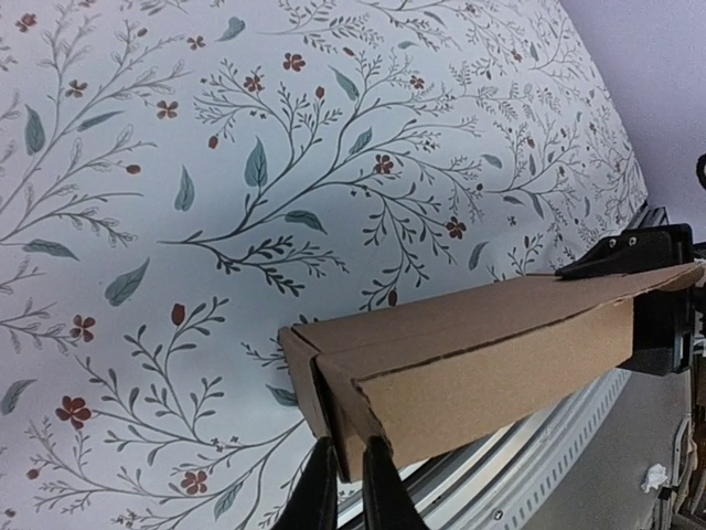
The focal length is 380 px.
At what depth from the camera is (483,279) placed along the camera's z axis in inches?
11.08

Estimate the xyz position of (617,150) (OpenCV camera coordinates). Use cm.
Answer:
(40.3, -16.3, 45.2)

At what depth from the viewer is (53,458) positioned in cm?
14.0

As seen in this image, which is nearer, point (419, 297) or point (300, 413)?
point (300, 413)

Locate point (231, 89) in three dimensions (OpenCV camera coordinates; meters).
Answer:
(-0.075, -0.106, 0.213)

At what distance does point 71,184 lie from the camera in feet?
0.543

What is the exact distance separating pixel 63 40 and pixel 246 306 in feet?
0.700

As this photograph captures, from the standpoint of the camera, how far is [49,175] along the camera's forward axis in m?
0.160

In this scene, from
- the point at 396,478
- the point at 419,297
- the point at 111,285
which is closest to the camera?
the point at 396,478

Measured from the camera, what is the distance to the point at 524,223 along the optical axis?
31.5 cm

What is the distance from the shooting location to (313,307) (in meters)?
0.219

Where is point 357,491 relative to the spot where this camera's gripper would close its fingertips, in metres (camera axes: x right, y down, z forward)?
(0.005, 0.100, 0.122)

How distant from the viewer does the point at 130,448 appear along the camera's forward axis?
162 mm

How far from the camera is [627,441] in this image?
14.98 inches

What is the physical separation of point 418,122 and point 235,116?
0.456 feet

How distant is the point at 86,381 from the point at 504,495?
12.93 inches

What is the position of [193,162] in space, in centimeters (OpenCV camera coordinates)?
(-8.9, -5.5, 19.8)

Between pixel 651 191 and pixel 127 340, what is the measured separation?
0.747 m

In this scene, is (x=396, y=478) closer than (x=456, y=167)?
Yes

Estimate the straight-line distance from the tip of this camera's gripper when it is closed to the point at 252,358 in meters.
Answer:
0.120

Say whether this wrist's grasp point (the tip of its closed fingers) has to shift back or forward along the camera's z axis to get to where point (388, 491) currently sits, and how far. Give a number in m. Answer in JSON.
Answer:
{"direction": "back", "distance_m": 0.026}

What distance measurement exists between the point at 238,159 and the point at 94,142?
3.47 inches

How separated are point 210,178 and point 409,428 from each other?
16.6 centimetres

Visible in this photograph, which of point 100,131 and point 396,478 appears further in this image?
point 100,131

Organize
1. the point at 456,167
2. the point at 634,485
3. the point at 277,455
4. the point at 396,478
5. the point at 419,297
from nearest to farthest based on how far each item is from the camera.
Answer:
the point at 396,478 < the point at 277,455 < the point at 419,297 < the point at 456,167 < the point at 634,485

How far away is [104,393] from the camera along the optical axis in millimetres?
161

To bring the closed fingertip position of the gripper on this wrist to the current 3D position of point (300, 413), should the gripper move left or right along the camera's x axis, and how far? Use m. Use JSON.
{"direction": "left", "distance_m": 0.029}
